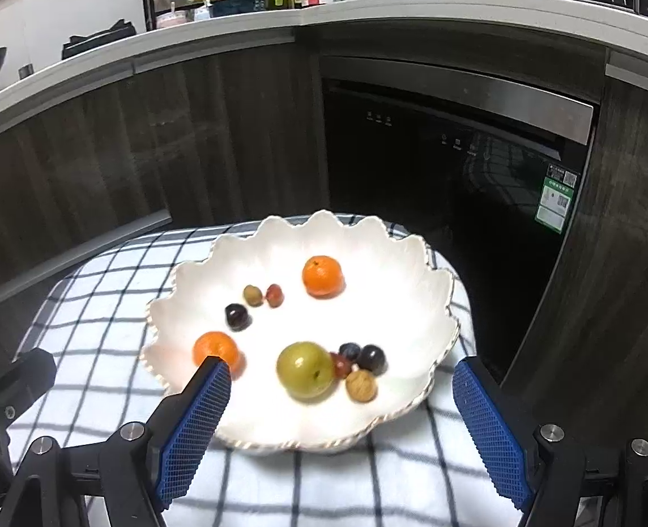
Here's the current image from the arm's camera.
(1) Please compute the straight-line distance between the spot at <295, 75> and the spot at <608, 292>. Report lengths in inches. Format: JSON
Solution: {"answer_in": 29.4}
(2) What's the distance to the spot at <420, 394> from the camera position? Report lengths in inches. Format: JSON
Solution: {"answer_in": 8.2}
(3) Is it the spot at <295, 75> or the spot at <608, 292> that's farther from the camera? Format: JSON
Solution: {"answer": "spot at <295, 75>"}
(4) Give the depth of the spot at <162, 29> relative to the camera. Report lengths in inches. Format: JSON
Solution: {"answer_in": 19.6}
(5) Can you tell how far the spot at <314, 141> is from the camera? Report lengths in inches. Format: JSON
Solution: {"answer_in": 33.3}
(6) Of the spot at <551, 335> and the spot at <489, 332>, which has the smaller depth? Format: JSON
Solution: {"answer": "spot at <551, 335>"}
